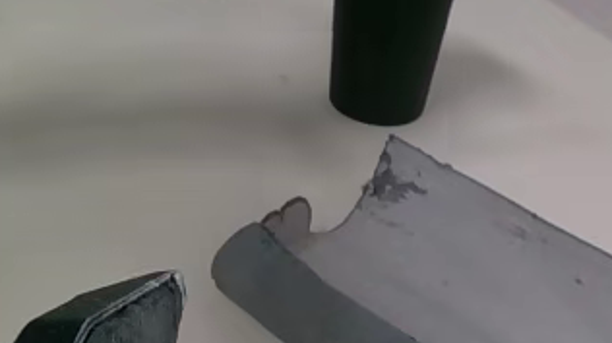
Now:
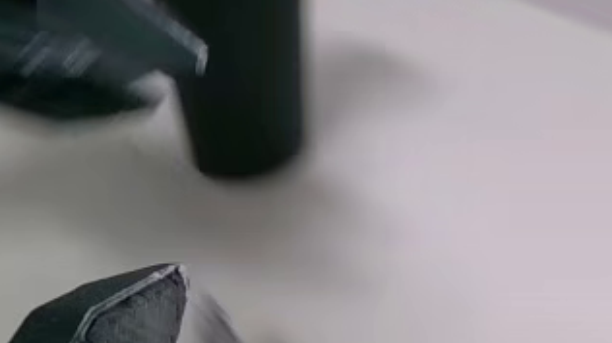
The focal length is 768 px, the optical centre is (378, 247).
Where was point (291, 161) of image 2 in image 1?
[410, 125]
